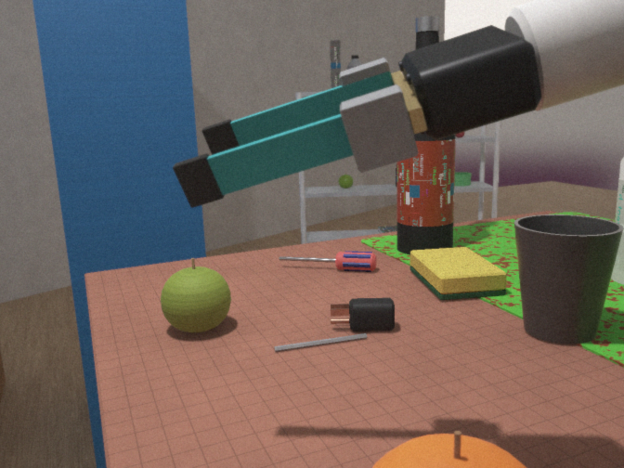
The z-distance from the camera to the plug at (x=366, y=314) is 19.8 inches.
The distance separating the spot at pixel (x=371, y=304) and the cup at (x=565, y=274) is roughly 6.4 inches.
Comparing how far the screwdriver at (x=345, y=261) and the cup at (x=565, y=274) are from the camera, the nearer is the cup.
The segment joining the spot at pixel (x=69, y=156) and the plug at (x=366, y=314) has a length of 40.2 inches.
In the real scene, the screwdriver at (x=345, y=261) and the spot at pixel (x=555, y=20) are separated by 18.4 inches, point to point.
